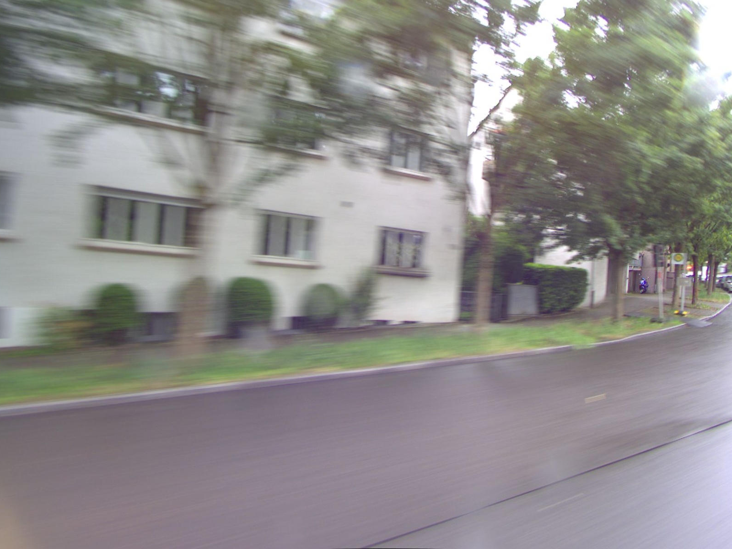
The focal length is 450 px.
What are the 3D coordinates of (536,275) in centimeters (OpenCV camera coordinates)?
(676, 4, 1754)

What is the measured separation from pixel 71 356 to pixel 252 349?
3286 mm

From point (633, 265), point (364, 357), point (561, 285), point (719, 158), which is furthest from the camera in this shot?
point (633, 265)

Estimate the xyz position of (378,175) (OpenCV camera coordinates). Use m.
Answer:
(0.37, -2.82, 13.38)

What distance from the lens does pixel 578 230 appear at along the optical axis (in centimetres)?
1174

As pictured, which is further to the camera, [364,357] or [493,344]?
[493,344]

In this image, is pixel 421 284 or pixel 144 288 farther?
pixel 421 284

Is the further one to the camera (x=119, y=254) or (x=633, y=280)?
(x=633, y=280)

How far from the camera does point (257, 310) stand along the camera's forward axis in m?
11.1

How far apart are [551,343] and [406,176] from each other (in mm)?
6409

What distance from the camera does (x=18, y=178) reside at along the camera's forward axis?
32.4 feet

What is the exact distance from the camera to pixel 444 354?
8783mm

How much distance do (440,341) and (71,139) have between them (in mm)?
8062

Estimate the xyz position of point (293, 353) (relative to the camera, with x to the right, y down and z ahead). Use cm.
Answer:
(-133, 141, 847)

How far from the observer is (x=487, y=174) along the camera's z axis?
10768 mm

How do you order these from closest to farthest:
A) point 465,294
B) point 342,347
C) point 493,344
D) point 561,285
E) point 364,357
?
point 364,357
point 342,347
point 493,344
point 465,294
point 561,285

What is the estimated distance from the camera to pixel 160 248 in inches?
432

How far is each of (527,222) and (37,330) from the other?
530 inches

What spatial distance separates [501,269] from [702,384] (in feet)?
34.2

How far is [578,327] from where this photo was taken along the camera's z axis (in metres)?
13.0

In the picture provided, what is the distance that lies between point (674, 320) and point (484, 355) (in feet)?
34.3

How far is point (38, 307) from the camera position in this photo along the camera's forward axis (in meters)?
9.98

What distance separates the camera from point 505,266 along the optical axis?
1685 centimetres
